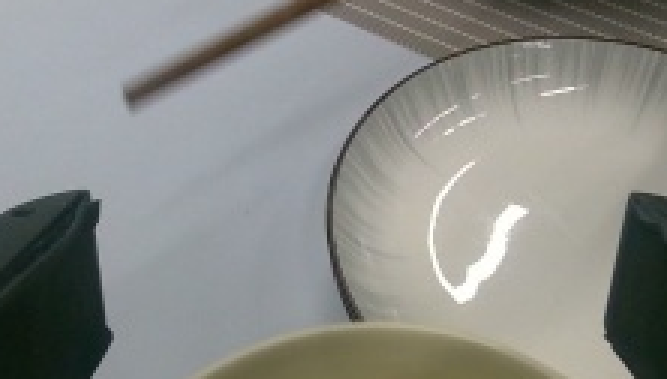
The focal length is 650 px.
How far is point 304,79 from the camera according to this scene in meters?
0.332

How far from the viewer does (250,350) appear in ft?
0.461

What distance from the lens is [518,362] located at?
5.33 inches

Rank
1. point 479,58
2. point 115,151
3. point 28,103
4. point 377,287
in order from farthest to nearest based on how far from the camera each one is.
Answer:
point 28,103, point 115,151, point 479,58, point 377,287

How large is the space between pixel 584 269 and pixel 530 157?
5.5cm

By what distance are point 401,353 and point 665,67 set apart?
0.626 ft

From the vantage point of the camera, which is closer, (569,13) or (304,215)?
(304,215)

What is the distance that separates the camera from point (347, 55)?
34.2 centimetres

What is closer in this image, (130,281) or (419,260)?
(419,260)

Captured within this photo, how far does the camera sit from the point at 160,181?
29.5 cm

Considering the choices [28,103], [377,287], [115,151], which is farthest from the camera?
[28,103]

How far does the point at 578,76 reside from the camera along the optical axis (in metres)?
0.281

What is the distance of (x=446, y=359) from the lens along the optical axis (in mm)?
143

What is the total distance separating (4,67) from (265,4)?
0.148 metres

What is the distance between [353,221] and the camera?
9.25 inches

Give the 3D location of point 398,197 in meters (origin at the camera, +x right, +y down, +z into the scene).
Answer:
(0.025, 0.003, 0.257)

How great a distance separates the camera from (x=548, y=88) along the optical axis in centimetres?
28.3

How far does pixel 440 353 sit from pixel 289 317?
4.45 inches

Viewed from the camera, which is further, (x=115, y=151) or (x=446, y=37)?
(x=446, y=37)

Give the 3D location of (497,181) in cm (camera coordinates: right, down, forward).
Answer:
(6.6, -0.3, 26.6)

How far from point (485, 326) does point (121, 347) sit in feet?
0.445

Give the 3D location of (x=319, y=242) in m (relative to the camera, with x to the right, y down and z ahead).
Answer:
(-0.006, 0.022, 0.269)

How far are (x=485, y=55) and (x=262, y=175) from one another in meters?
0.108
